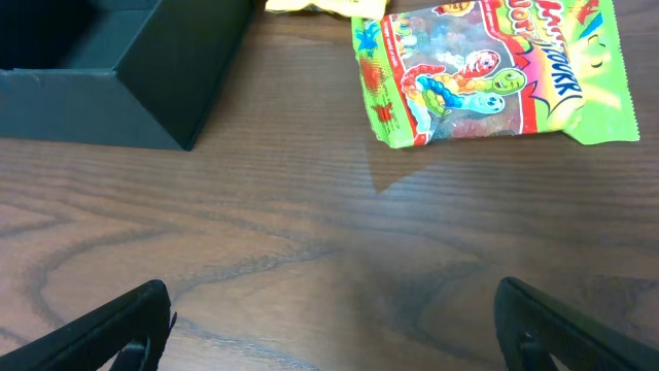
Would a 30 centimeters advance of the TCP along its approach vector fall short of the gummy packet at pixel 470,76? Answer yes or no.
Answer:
No.
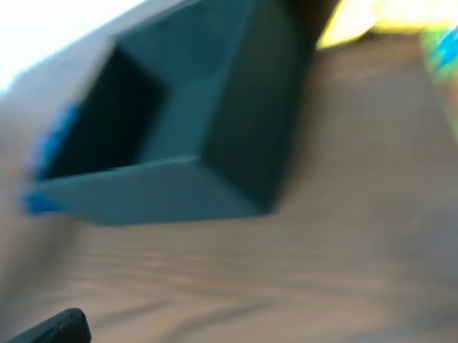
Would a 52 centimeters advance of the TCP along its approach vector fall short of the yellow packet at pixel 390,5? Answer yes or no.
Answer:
No.
